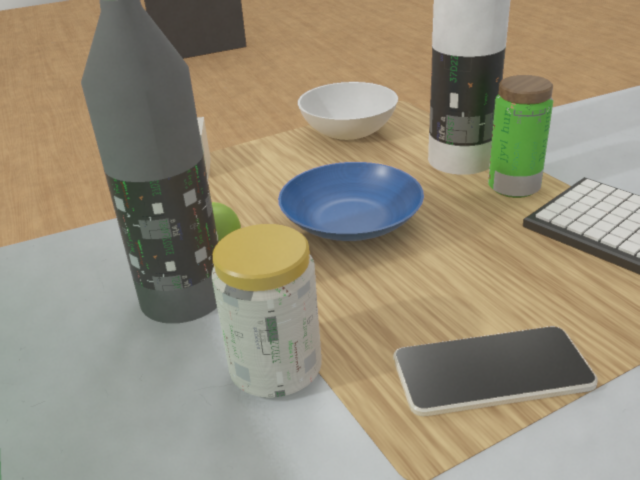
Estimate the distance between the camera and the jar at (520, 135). 0.746 m
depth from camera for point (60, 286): 0.700 m
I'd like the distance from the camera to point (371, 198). 0.805 m
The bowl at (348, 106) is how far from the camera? 1.025 m
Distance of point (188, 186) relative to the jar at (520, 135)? 0.390 m
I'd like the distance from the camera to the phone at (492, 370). 0.547 m
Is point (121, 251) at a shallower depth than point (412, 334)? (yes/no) no
